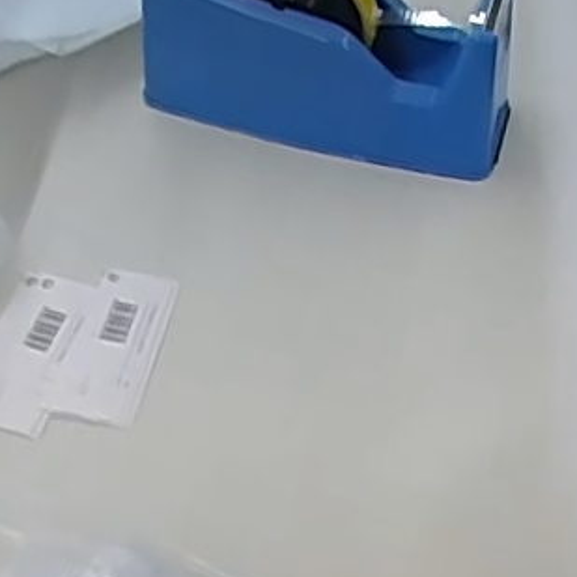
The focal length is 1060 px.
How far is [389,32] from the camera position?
1.802 ft

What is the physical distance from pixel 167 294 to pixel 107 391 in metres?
0.059

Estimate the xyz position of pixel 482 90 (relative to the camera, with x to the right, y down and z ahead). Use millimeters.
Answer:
(101, -103, 536)

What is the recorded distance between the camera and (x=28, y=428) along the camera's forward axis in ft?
1.607

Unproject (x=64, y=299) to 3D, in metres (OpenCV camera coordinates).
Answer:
(-0.111, 0.005, 0.534)

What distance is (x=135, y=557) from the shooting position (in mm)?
386

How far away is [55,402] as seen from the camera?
0.497 metres

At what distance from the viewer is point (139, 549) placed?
0.391 meters

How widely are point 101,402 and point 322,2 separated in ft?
0.777

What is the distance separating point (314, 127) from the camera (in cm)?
58.1

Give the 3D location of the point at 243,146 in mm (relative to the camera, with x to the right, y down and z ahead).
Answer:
(-26, -82, 605)

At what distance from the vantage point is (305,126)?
1.906ft

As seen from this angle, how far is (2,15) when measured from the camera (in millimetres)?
572

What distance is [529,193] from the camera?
1.884 ft
